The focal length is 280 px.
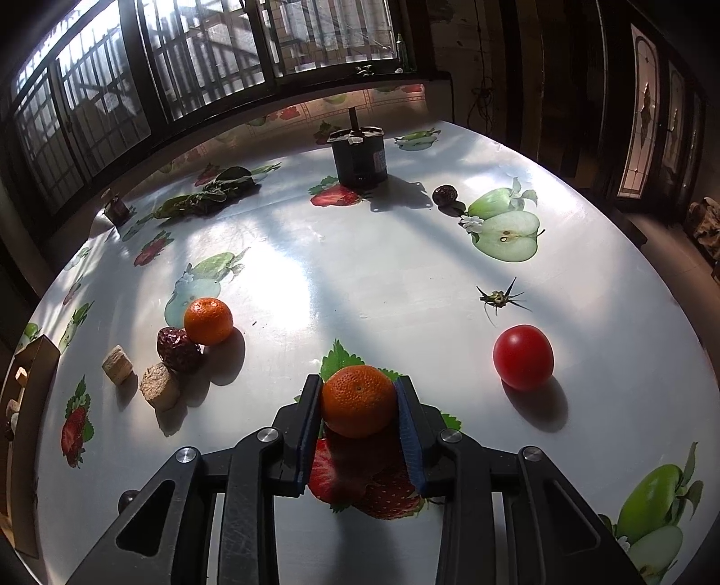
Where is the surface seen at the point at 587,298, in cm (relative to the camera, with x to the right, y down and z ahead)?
(14.2, -0.8, 12.5)

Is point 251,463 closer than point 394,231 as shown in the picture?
Yes

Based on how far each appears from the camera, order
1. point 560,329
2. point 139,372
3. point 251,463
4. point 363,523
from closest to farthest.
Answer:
point 251,463, point 363,523, point 560,329, point 139,372

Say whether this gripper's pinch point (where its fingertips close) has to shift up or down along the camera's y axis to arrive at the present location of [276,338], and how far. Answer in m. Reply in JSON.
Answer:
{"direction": "up", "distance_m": 0.020}

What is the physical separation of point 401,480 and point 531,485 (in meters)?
0.063

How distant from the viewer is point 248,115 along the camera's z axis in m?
0.875

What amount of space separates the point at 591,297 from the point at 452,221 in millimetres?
130

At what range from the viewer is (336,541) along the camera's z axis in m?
0.086

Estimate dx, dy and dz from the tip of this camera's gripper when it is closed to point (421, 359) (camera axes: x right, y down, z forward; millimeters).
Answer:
(33, -11, 9)

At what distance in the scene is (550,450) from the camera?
92 mm

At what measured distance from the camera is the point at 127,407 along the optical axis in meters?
0.142

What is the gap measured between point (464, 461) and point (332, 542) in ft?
0.237

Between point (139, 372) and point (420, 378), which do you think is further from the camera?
point (139, 372)

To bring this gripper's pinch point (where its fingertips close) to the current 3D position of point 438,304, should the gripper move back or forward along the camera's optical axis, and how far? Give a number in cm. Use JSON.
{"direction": "forward", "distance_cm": 3.1}

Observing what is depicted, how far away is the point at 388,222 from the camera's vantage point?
0.225 metres

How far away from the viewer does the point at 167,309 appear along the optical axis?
0.665 ft

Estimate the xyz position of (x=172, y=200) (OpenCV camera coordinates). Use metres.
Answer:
(-0.284, -0.171, 0.334)

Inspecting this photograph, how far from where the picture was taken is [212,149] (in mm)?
467

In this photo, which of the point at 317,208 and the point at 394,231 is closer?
the point at 394,231

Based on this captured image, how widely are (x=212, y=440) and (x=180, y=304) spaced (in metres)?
0.131

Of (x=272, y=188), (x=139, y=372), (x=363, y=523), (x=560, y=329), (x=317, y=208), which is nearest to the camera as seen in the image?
(x=363, y=523)

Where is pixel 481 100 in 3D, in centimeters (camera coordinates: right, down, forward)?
(57.8, -96.7, 89.3)

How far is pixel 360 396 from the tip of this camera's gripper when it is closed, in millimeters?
26

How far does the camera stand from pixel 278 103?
861mm

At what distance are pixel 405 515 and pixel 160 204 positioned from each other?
634 millimetres

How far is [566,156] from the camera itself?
786 mm

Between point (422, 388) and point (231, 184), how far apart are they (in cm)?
35.4
